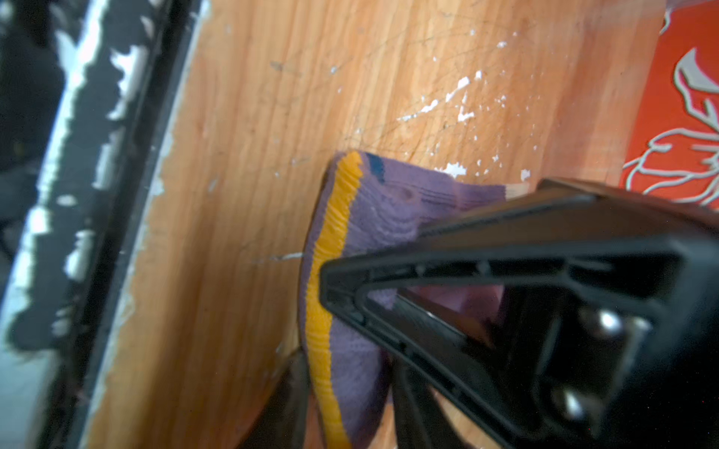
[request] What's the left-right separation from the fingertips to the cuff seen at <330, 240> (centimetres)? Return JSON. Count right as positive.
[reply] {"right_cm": -0.5}
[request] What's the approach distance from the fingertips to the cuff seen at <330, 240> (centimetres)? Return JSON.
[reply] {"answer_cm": 0.6}
